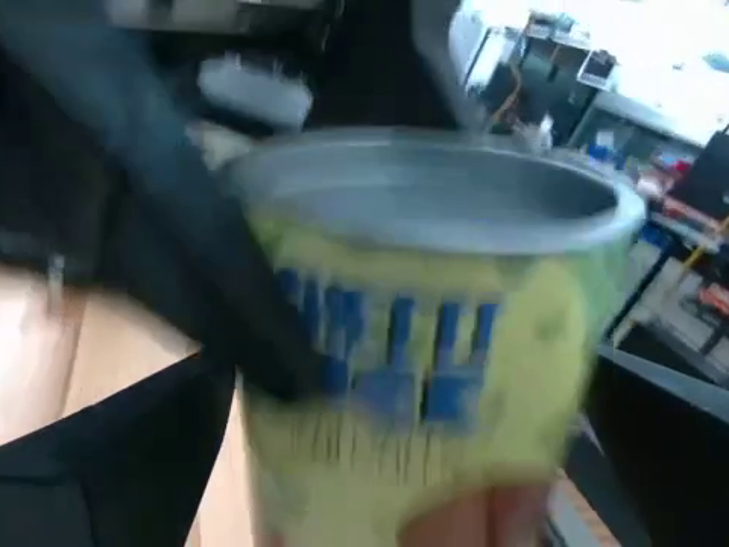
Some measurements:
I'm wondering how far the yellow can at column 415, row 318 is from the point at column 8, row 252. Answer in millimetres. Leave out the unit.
518
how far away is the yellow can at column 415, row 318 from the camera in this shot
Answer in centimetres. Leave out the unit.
6.3
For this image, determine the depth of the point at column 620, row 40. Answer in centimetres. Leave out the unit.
443.7
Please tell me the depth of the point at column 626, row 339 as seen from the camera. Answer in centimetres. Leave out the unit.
217.4
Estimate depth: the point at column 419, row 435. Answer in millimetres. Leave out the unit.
71
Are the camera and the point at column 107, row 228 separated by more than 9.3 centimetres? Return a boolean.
false
